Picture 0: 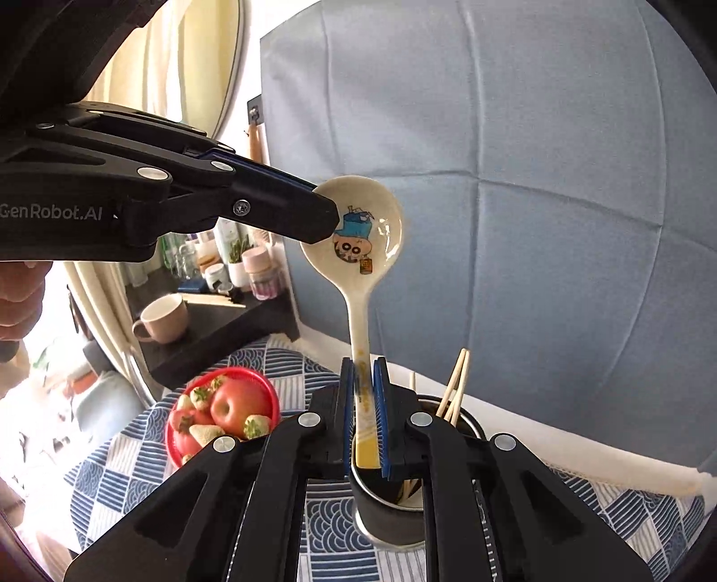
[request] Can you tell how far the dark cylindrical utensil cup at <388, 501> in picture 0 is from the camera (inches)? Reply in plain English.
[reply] The dark cylindrical utensil cup at <388, 501> in picture 0 sits 5.6 in from the camera.
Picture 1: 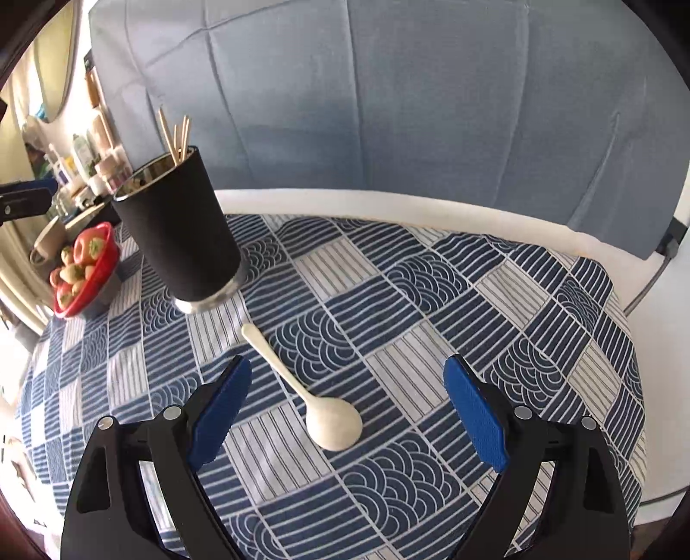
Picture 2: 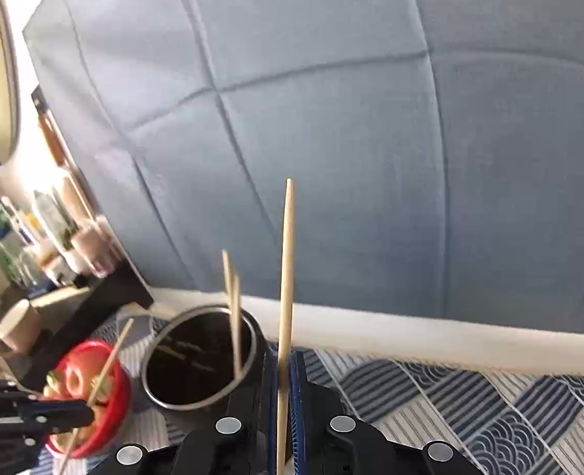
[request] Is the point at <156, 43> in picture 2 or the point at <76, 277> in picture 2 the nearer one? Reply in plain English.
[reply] Of the two, the point at <156, 43> in picture 2 and the point at <76, 277> in picture 2, the one nearest the camera is the point at <156, 43> in picture 2.
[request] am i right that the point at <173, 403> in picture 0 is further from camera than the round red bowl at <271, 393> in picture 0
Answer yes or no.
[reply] yes
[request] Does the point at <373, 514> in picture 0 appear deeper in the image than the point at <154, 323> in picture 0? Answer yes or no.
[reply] no
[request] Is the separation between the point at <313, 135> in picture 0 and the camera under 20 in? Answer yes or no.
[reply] yes
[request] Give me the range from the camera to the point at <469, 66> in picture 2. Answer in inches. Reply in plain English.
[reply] The camera sees the point at <469, 66> in picture 2 at a depth of 7.8 in.
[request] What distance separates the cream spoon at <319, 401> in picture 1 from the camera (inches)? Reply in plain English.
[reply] In camera coordinates, the cream spoon at <319, 401> in picture 1 has a depth of 7.8 in.
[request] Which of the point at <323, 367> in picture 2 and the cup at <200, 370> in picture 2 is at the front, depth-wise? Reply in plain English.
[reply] Measured from the camera, the closer of the point at <323, 367> in picture 2 and the cup at <200, 370> in picture 2 is the cup at <200, 370> in picture 2.
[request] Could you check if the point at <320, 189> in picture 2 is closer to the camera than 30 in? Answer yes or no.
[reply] yes
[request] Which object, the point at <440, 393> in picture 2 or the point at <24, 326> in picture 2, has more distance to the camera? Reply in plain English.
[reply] Of the pair the point at <440, 393> in picture 2 and the point at <24, 326> in picture 2, the one farther out is the point at <24, 326> in picture 2.
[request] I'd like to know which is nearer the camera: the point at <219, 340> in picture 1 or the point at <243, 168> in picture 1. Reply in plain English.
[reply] Between the point at <243, 168> in picture 1 and the point at <219, 340> in picture 1, the nearer to the camera turns out to be the point at <219, 340> in picture 1.
